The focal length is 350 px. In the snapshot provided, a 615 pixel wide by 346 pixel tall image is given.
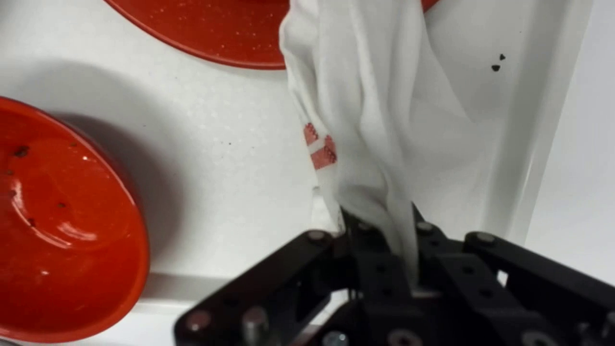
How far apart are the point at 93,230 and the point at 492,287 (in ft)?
0.910

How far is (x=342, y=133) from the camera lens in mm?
141

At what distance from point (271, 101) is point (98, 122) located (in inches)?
4.78

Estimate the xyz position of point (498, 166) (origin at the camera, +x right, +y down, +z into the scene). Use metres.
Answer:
(0.134, -0.005, 0.248)

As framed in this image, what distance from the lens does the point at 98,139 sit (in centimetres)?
24.7

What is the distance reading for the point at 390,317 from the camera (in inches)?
3.05

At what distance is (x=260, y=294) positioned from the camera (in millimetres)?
92

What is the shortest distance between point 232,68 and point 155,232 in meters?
0.140

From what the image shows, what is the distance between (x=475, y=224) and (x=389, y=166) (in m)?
0.168

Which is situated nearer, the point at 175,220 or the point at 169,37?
the point at 169,37

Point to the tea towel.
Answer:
(365,96)

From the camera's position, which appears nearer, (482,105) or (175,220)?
(482,105)

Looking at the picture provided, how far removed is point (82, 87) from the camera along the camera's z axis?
23.5 cm

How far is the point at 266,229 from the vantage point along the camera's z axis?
0.267 m

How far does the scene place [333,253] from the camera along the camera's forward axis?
121mm

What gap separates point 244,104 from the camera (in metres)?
0.234

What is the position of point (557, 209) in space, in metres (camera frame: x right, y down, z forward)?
(0.186, 0.027, 0.263)

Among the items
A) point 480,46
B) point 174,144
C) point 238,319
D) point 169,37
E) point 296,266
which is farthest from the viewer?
point 174,144
